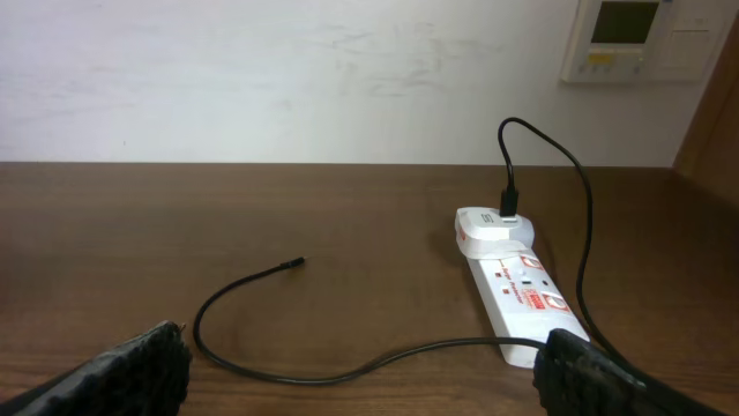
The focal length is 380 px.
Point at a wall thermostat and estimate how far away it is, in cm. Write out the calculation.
Pixel: (614, 36)
Opposite edges: (569, 41), (656, 41)
Size in pixels = 656 - 569 = 87 px
Physical size ≈ 13.1 cm
Depth = focal length · physical size / size in pixels = 380 · 13.1 / 87 = 57.2 cm
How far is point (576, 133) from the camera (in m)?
0.618
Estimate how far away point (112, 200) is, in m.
0.506
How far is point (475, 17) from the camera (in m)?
0.525
